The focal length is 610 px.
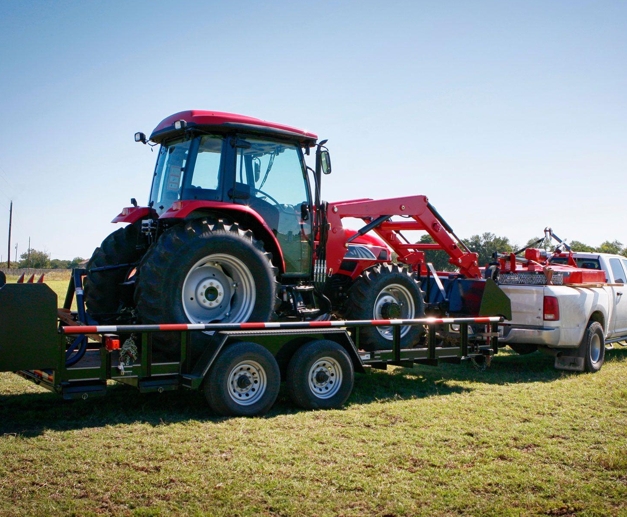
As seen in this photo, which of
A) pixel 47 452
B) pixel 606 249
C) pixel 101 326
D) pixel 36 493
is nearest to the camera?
pixel 36 493

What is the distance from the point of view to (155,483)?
15.3 ft

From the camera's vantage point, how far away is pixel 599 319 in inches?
439

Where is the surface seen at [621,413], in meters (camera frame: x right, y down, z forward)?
(3.81, 1.92, 7.64)

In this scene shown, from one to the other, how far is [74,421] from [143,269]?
1.78 meters

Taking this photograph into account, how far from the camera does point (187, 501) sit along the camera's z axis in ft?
14.2

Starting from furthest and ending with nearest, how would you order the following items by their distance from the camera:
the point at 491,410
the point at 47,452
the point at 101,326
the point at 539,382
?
the point at 539,382 > the point at 491,410 > the point at 101,326 > the point at 47,452

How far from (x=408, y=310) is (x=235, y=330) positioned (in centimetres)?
337

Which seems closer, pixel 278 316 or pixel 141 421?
pixel 141 421

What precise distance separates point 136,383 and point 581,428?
4873 mm

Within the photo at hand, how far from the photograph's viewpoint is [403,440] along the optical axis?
238 inches

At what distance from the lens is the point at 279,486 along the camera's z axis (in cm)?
465

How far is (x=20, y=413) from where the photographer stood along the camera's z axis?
21.9 feet

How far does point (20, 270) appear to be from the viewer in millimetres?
40331

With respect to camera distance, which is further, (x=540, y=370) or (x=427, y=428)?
(x=540, y=370)

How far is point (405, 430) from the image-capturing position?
6.44 m

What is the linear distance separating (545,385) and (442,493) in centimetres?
541

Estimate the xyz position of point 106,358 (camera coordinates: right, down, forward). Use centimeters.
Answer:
(-210, 101, 613)

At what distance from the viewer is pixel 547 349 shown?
10717mm

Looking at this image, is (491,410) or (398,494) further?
(491,410)

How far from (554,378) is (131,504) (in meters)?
7.89

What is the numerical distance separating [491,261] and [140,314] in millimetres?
7056

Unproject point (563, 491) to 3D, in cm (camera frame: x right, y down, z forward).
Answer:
(197, 183, 481)
